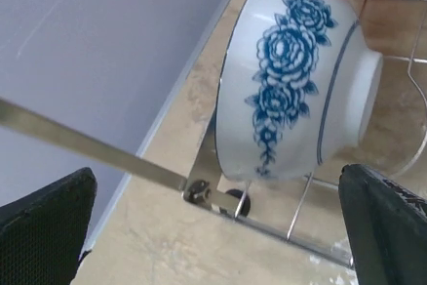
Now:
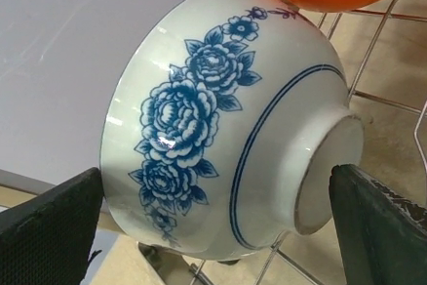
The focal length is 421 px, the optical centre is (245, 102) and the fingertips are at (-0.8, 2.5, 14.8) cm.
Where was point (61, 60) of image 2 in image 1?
[40, 53]
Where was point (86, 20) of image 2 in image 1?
[65, 13]
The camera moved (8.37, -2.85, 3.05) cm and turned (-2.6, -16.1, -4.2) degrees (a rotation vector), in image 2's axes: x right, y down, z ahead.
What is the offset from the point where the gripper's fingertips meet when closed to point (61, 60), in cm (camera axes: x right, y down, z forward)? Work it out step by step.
Same point in image 1: (40, 53)
Lens distortion: small
Corrected for the turn = (40, 53) rotated by (2.6, 16.1, 4.2) degrees = (175, 29)
Parallax in x = 175 - 61 = 114 px
Pixels from centre = 175 - 245 = -70 px
Depth = (focal length * move right - pixels from centre * move ahead) / parallax = (421 * 8.37 - (-70) * 3.05) / 114 = (3523.77 - (-213.5)) / 114 = 3737.27 / 114 = 32.8 cm
Right of the camera = (x - centre x) * depth / focal length = (61 - 245) * 32.8 / 421 = -14.3 cm
Down from the camera = (y - centre y) * depth / focal length = (60 - 102) * 32.8 / 421 = -3.3 cm
From the fingertips = (right, down, depth) - fingertips = (-14.3, -3.3, 32.8) - (-0.8, 2.5, 14.8) = (-13.5, -5.8, 18.0) cm
Would the fingertips close on that exact spot? no
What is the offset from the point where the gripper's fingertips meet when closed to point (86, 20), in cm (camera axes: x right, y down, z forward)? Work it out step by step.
Same point in image 1: (65, 13)
Lens distortion: small
Corrected for the turn = (65, 13) rotated by (2.6, 16.1, 4.2) degrees = (199, -8)
Parallax in x = 199 - 86 = 113 px
Pixels from centre = 199 - 245 = -46 px
Depth = (focal length * move right - pixels from centre * move ahead) / parallax = (421 * 8.37 - (-46) * 3.05) / 113 = (3523.77 - (-140.3)) / 113 = 3664.07 / 113 = 32.4 cm
Right of the camera ~ -12.4 cm
Down from the camera ~ -6.4 cm
From the fingertips = (right, down, depth) - fingertips = (-12.4, -6.4, 32.4) - (-0.8, 2.5, 14.8) = (-11.6, -8.9, 17.6) cm
Would the fingertips close on that exact spot? no
